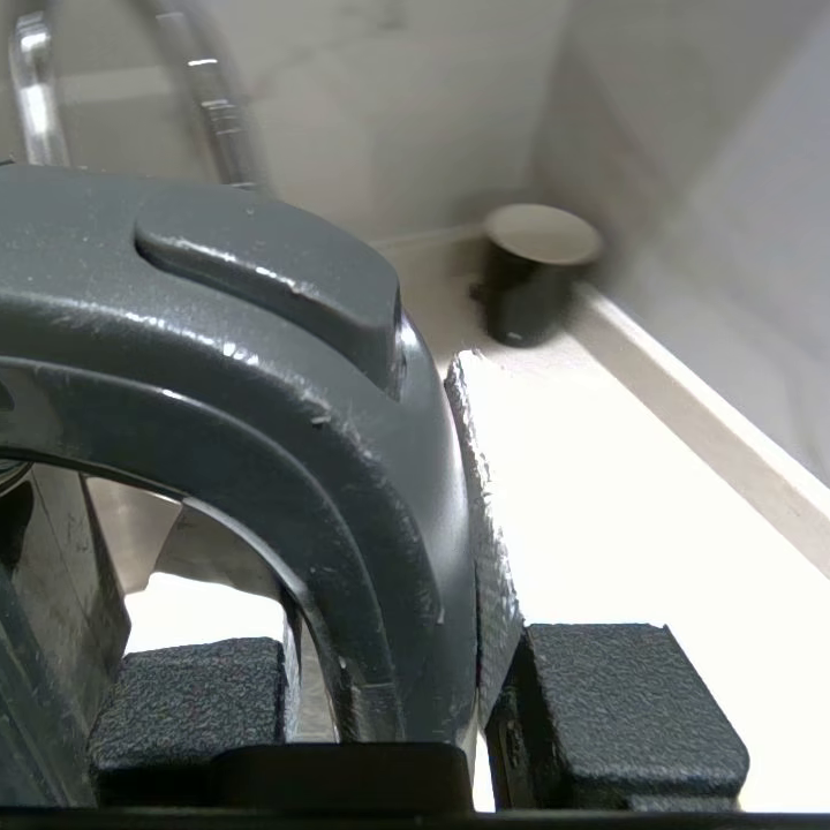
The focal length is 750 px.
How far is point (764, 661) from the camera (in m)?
0.46
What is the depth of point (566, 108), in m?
0.64
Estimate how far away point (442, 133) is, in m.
0.64
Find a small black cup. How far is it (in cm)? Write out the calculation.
Pixel: (541, 238)
Edges: (492, 337), (556, 209)
Size in pixels = √((556 − 492)² + (337 − 209)²) = 143 px
Physical size ≈ 12.1 cm
Depth = focal length × physical size / size in pixels = 750 × 12.1 / 143 = 63.5 cm
